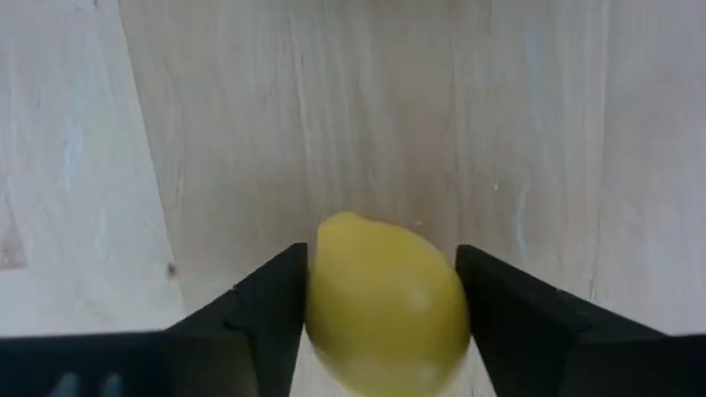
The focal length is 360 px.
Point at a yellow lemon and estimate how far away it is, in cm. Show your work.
Location: (388, 331)
Edges: (307, 304), (466, 304)
Size in the image = 466 - 307 = 159 px
Actual size: about 4.0 cm
Depth = focal length * actual size / size in the image = 360 * 4.0 / 159 = 9.1 cm
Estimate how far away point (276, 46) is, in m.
0.10
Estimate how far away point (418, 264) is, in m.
0.09
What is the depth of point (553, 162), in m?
0.11
